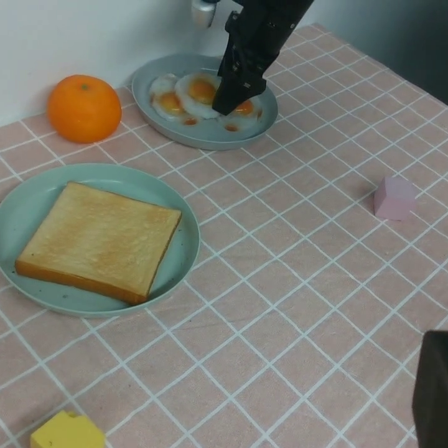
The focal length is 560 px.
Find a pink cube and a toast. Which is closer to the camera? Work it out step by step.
Pink cube: pixel (395, 196), depth ≈ 66.3 cm
Toast: pixel (96, 246), depth ≈ 52.0 cm
Compare the depths: 52.0 < 66.3
Closer: toast
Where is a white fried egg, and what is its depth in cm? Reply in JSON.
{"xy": [165, 101], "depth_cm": 72.0}
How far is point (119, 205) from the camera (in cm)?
56.8
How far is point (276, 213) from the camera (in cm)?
66.4
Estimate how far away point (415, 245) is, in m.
0.67
